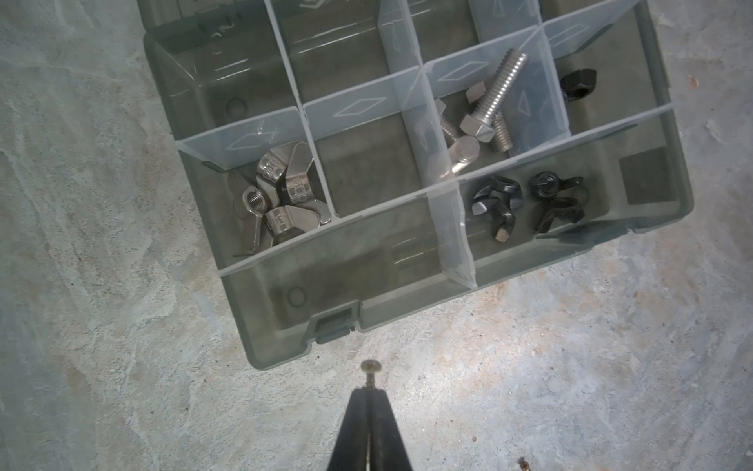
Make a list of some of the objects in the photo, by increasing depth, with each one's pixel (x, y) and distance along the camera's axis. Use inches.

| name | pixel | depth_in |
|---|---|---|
| silver hex bolt | [466, 150] | 6.2 |
| silver hex bolt | [479, 124] | 7.0 |
| silver hex bolt | [475, 92] | 7.4 |
| silver hex bolt | [451, 133] | 7.5 |
| black hex nut | [578, 84] | 7.5 |
| clear plastic organizer box | [597, 156] | 8.4 |

